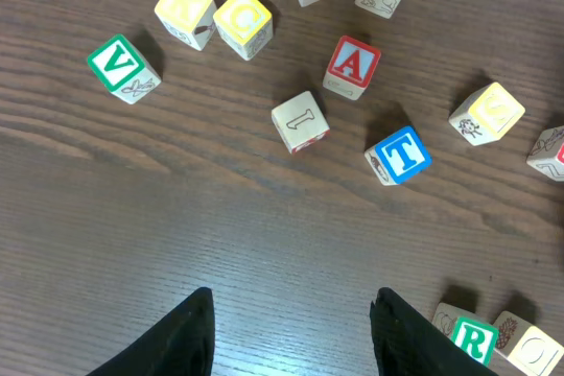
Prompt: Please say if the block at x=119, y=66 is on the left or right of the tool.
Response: Left.

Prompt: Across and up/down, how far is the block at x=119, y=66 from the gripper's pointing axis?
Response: Left 11.4 cm, up 4.6 cm.

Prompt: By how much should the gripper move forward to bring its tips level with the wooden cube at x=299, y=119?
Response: Approx. 15.2 cm.

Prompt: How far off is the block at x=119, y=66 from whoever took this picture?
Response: Approx. 22.5 cm.

